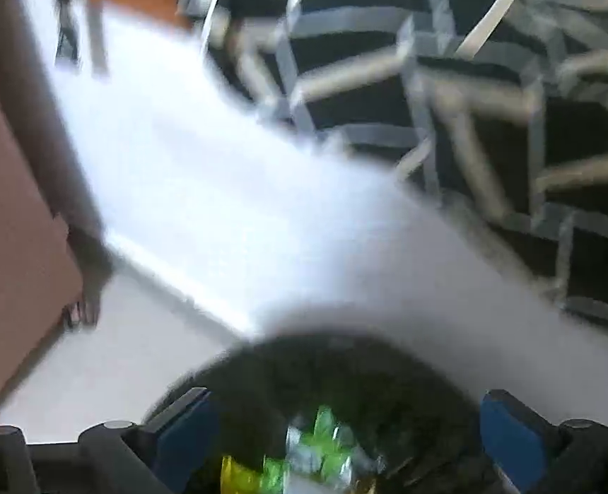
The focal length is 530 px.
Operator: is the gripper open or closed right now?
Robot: wide open
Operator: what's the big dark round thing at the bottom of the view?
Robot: a black bin
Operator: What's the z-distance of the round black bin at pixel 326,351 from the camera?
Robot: 0.451 meters
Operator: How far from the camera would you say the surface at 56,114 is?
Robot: 0.638 meters
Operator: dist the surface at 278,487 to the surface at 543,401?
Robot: 0.284 meters
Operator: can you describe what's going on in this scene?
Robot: the camera is looking down past an open gripper into a dark round bin with some shiny green and yellow wrappers in it. behind it there's a white surface and a black fabric-looking area with a pattern of grey and beige lines. on the left there's a brownish-pink panel and a pale floor, and the whole picture is a bit blurry.
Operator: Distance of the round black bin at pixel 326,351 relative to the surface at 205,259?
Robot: 0.284 meters
